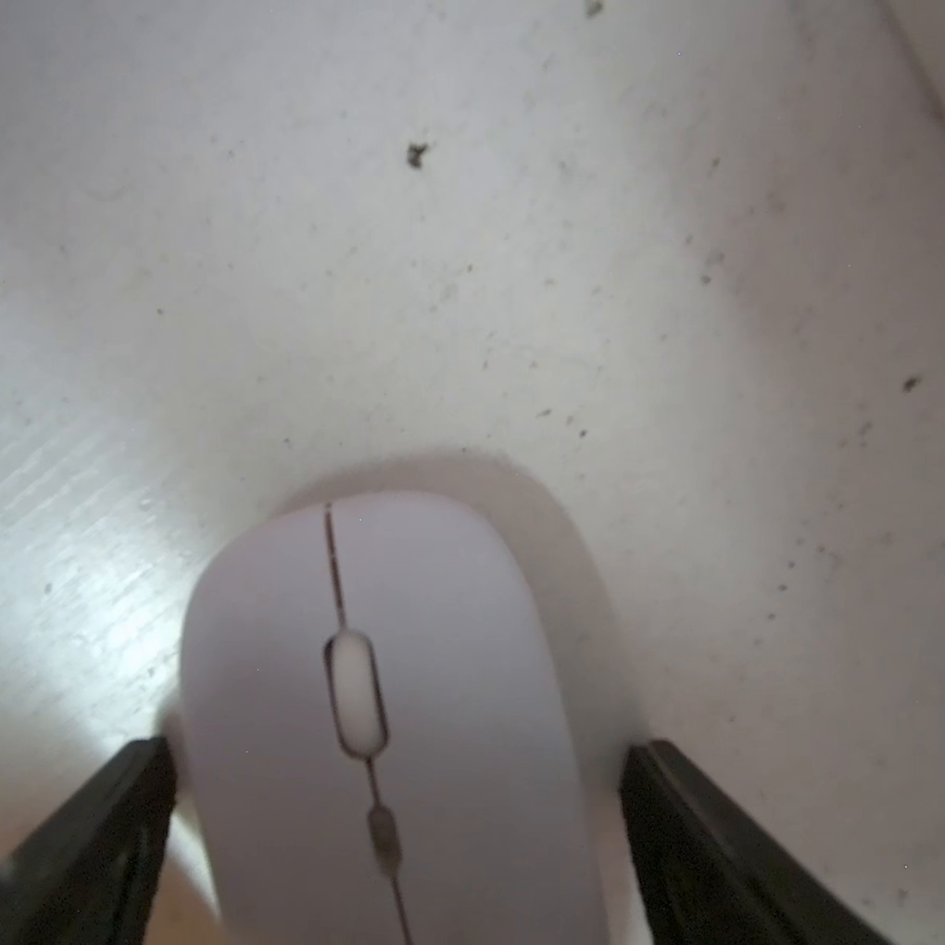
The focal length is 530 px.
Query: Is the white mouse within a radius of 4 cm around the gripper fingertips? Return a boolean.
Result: True
